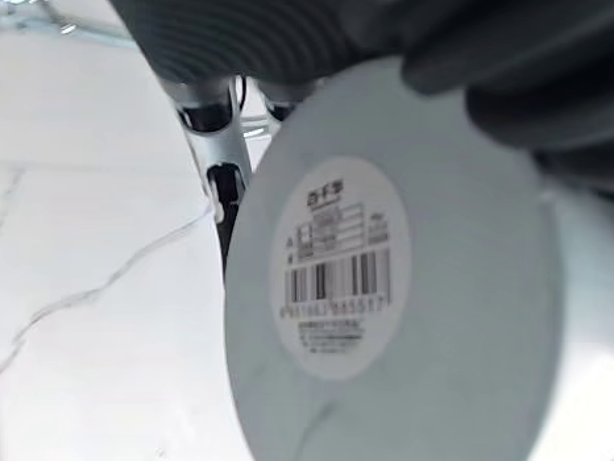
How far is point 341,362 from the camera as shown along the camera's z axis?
7.7 cm

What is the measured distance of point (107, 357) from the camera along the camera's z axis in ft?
1.780

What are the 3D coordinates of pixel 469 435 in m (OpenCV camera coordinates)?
(0.026, 0.032, 0.059)

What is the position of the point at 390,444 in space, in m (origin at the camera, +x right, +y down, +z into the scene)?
(0.015, 0.037, 0.068)

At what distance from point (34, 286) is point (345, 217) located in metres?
0.532

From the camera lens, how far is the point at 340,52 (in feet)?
0.276

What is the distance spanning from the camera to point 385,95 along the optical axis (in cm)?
7.8

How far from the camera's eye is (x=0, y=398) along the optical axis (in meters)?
0.499

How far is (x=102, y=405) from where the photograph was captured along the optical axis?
545 millimetres

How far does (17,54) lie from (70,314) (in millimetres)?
291

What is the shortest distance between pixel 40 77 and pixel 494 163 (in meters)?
0.552

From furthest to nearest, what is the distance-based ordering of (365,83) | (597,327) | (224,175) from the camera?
(224,175)
(365,83)
(597,327)

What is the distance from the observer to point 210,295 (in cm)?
59.0

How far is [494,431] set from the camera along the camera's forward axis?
5.7 centimetres

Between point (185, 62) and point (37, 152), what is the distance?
1.583 feet

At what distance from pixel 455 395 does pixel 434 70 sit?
52mm

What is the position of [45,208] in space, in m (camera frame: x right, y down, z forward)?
(-0.294, -0.025, 0.501)

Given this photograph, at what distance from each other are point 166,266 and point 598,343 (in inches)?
21.92

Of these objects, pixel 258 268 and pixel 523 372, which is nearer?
pixel 523 372

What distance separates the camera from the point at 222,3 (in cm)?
7.7

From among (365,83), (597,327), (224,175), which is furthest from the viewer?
(224,175)

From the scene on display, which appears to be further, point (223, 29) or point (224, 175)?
point (224, 175)

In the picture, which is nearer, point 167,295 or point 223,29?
point 223,29
